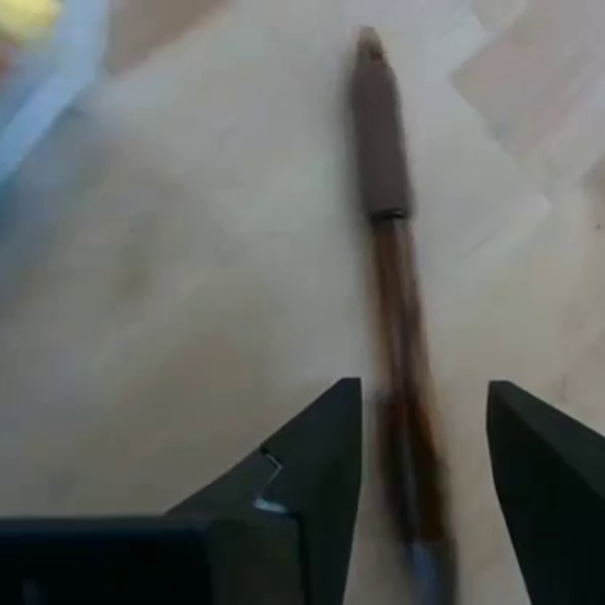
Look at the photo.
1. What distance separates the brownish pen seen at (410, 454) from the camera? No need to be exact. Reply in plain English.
Around 12 centimetres.
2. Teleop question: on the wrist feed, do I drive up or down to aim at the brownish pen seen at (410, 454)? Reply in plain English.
Camera frame says down.
